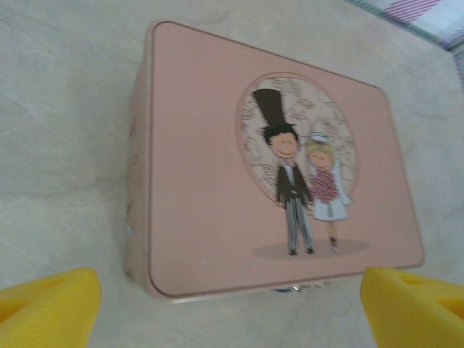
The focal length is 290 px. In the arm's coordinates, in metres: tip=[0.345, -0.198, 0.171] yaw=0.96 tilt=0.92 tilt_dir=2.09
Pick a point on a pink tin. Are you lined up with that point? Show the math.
Pink tin: at (268, 184)
Spot straight below the gripper: (169, 281)
Gap right in the image ≈ 0.064 m
Gap up in the image ≈ 0.061 m
Image right, in the arm's axes = (cos(yaw), sin(yaw)) = (cos(0.96), sin(0.96)) = (0.574, 0.819)
Image up, in the arm's axes = (-sin(yaw), cos(yaw)) = (-0.819, 0.574)
Move = gap right × image right + gap up × image up = 0.064 × (0.574, 0.819) + 0.061 × (-0.819, 0.574) = (-0.013, 0.087) m
Goal = tip + move = (0.345, -0.198) + (-0.013, 0.087) = (0.332, -0.111) m
Distance to move = √((-0.013)² + 0.087²) = 0.088 m
Lined up (within 0.02 m)? 0.088 ≥ 0.02, so no
